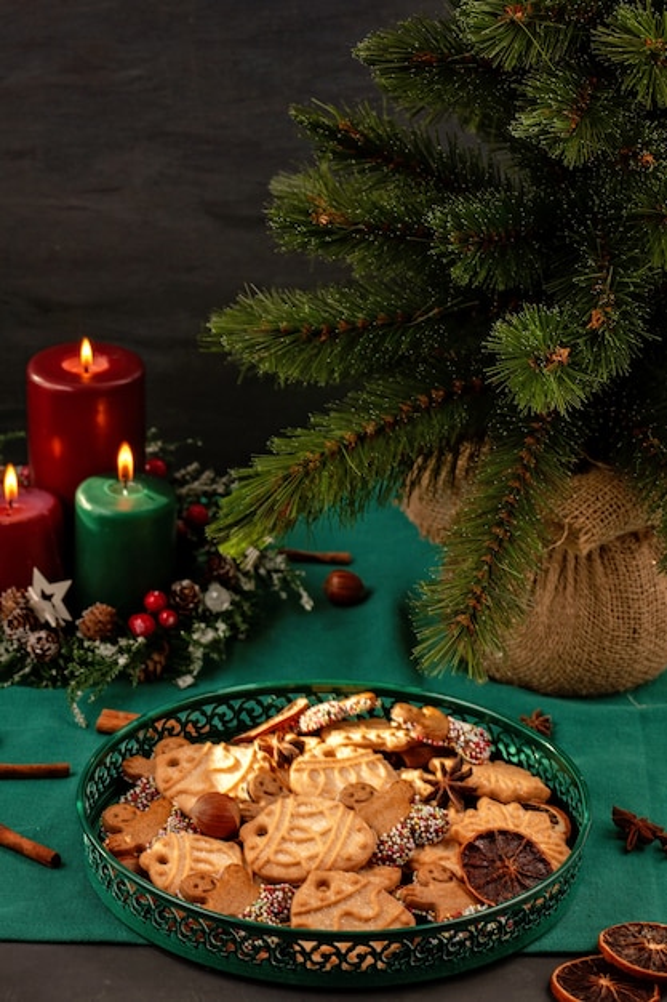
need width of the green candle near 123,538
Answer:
The width across the green candle near 123,538 works out to 7 cm.
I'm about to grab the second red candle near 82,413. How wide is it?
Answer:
The true width of the second red candle near 82,413 is 9 cm.
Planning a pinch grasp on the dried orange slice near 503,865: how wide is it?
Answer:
Width-wise, the dried orange slice near 503,865 comes in at 5 cm.
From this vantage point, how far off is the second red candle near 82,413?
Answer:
The range from the camera to the second red candle near 82,413 is 171 cm.
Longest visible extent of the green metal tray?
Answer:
Measured end to end, the green metal tray is approximately 28 cm.
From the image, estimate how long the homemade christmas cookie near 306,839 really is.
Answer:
Measured end to end, the homemade christmas cookie near 306,839 is approximately 8 cm.
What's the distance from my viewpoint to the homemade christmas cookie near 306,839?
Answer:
The range from the camera to the homemade christmas cookie near 306,839 is 141 cm.
